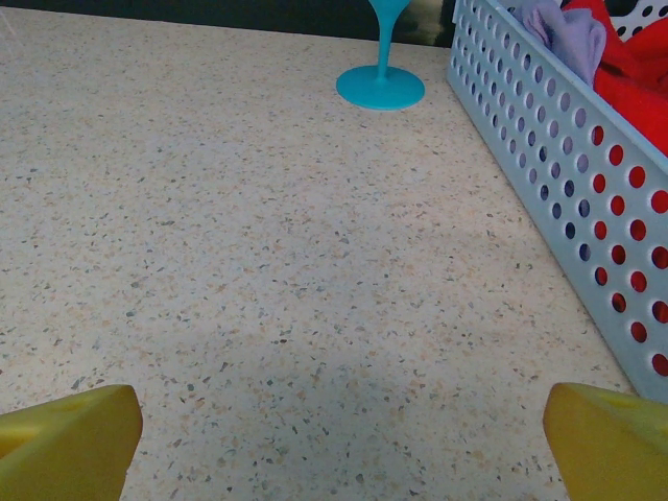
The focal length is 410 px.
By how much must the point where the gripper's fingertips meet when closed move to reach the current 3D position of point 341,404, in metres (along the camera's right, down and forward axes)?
(0.001, 0.027, 0.074)

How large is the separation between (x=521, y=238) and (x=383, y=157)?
0.104 m

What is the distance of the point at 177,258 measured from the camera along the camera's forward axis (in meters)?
0.216

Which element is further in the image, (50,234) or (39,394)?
(50,234)

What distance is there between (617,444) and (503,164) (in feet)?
0.733

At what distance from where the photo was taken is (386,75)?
35.3cm

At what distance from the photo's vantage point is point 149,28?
0.413 metres

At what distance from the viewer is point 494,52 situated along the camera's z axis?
10.18 inches

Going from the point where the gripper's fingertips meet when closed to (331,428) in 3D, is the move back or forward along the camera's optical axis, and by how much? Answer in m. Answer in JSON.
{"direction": "forward", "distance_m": 0.068}

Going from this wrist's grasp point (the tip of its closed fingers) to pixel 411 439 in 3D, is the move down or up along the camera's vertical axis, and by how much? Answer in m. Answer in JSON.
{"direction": "down", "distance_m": 0.038}

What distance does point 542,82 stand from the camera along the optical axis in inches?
8.31

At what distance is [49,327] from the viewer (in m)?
0.186

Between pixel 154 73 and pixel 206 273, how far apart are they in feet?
0.778

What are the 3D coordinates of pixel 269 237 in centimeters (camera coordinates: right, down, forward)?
(-3.7, -1.0, 22.7)

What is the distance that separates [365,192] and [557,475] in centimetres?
17.2

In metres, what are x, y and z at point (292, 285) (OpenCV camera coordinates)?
(-0.022, 0.015, 0.206)

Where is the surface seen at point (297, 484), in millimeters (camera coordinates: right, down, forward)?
(-14, 84, 147)

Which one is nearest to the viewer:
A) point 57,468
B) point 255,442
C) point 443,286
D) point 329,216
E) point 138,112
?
point 57,468

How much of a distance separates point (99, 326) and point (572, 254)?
231mm

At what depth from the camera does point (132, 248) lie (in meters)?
0.219

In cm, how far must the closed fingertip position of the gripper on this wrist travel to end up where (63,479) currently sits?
5.4

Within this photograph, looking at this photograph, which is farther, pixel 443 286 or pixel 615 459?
pixel 443 286

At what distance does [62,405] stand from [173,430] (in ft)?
0.288

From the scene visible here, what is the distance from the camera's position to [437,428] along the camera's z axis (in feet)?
0.531

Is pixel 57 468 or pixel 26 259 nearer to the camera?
pixel 57 468

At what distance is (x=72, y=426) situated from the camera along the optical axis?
72mm

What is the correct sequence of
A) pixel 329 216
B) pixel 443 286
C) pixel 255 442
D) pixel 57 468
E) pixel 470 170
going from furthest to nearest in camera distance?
pixel 470 170, pixel 329 216, pixel 443 286, pixel 255 442, pixel 57 468
